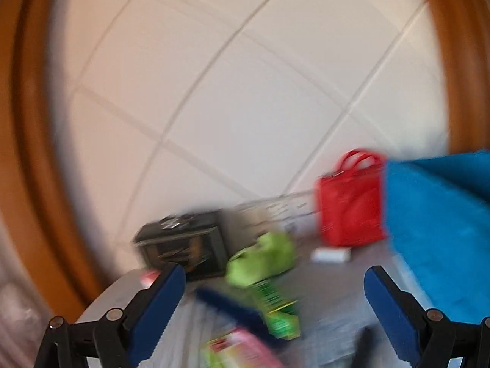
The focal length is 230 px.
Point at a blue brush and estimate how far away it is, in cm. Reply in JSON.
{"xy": [249, 318], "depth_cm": 49.6}
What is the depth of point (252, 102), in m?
0.641
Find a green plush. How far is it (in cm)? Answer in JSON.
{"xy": [270, 256], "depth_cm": 59.6}
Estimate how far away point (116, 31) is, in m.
0.475
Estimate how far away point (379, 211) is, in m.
0.630
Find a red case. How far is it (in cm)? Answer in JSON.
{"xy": [349, 195], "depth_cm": 62.0}
